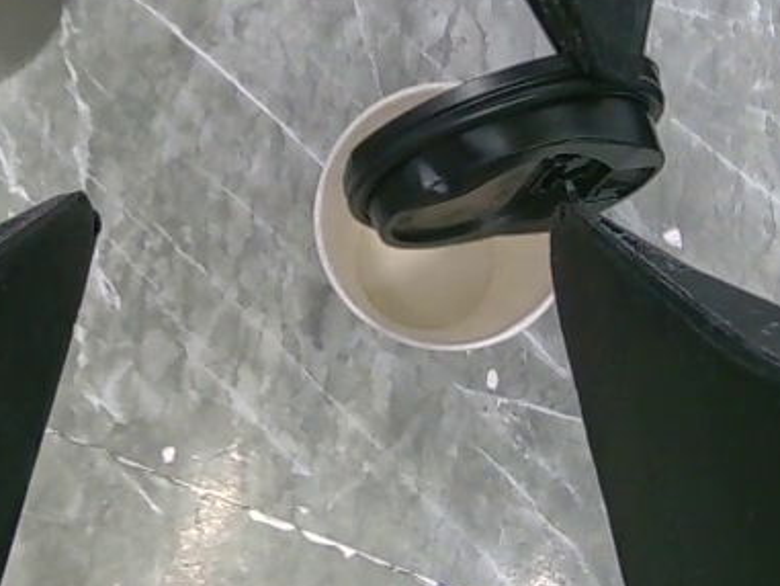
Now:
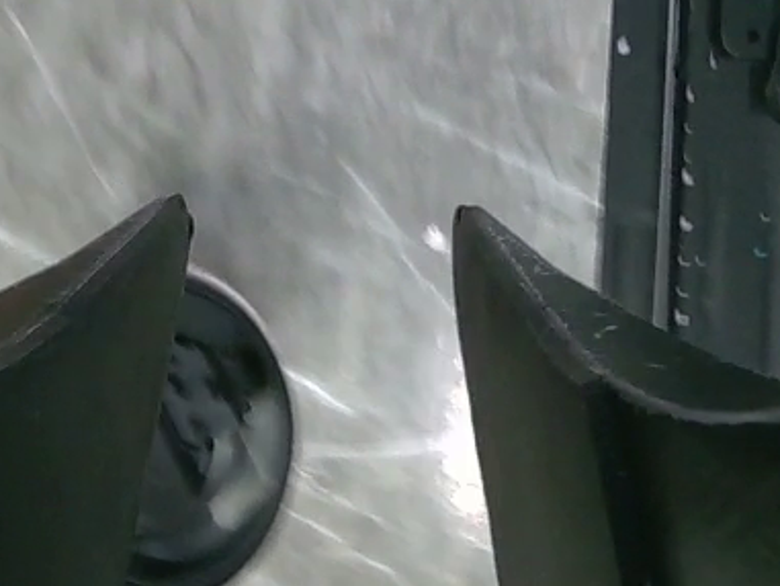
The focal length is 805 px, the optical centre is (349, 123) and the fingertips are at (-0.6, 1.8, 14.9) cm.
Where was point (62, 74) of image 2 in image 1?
[374, 20]
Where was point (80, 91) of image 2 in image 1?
[387, 40]
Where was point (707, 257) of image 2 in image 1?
out of view
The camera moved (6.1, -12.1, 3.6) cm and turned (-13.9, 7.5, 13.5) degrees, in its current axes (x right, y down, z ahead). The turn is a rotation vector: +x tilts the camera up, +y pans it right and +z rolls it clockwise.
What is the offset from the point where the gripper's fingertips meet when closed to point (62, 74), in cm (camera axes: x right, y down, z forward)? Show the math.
In image 1: (374, 20)
Lens distortion: small
With the camera's turn undone = (374, 20) rotated by (13.9, -7.5, -13.5) degrees = (216, -179)
Parallax in y = -179 - 74 = -253 px
Pixels from centre = -179 - 123 = -302 px
Depth = (focal length * move down - pixels from centre * move ahead) / parallax = (805 * (-12.1) - (-302) * 3.6) / (-253) = (-9740.5 - (-1087.2)) / (-253) = -8653.3 / (-253) = 34.2 cm
Right of the camera = (x - centre x) * depth / focal length = (62 - 349) * 34.2 / 805 = -12.2 cm
Down from the camera = (y - centre y) * depth / focal length = (74 - 123) * 34.2 / 805 = -2.1 cm
From the fingertips = (right, down, depth) - fingertips = (-12.2, -2.1, 34.2) - (-0.6, 1.8, 14.9) = (-11.6, -3.9, 19.3) cm
Between the fingers? no
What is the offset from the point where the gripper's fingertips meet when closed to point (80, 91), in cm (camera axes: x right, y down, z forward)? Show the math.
In image 1: (387, 40)
Lens distortion: small
With the camera's turn undone = (387, 40) rotated by (13.9, -7.5, -13.5) degrees = (235, -160)
Parallax in y = -160 - 91 = -251 px
Pixels from centre = -160 - 123 = -283 px
Depth = (focal length * move down - pixels from centre * move ahead) / parallax = (805 * (-12.1) - (-283) * 3.6) / (-251) = (-9740.5 - (-1018.8)) / (-251) = -8721.7 / (-251) = 34.7 cm
Right of the camera = (x - centre x) * depth / focal length = (80 - 349) * 34.7 / 805 = -11.6 cm
Down from the camera = (y - centre y) * depth / focal length = (91 - 123) * 34.7 / 805 = -1.4 cm
From the fingertips = (right, down, depth) - fingertips = (-11.6, -1.4, 34.7) - (-0.6, 1.8, 14.9) = (-11.0, -3.2, 19.8) cm
Between the fingers? no
